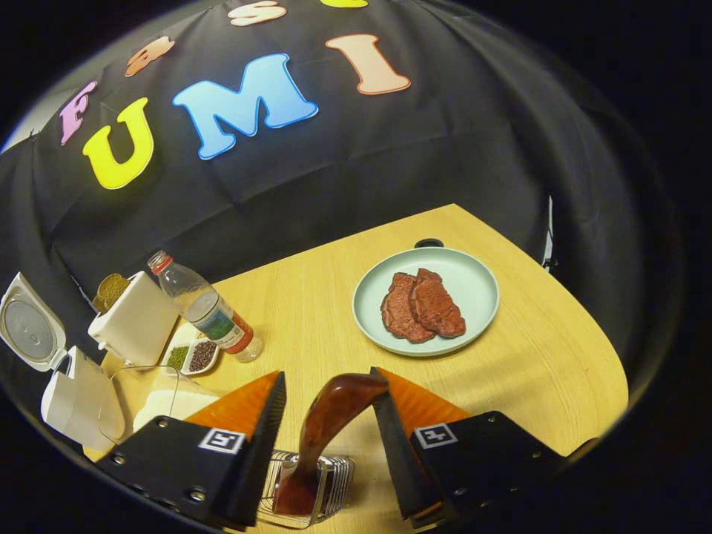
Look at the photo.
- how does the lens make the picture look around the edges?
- curved and dark, like a fisheye
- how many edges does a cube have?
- a cube has twelve edges.
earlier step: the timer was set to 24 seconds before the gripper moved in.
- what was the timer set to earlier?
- 24 seconds
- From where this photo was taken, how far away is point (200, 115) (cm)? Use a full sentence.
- The camera is separated from point (200, 115) by 39.0cm.
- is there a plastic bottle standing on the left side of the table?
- yes, there's a clear bottle with a label over on the left.
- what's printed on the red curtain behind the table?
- the curtain is actually black, and it has colorful letters stuck on it.
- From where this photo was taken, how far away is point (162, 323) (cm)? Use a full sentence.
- The distance between the lens and point (162, 323) is 40.2cm.
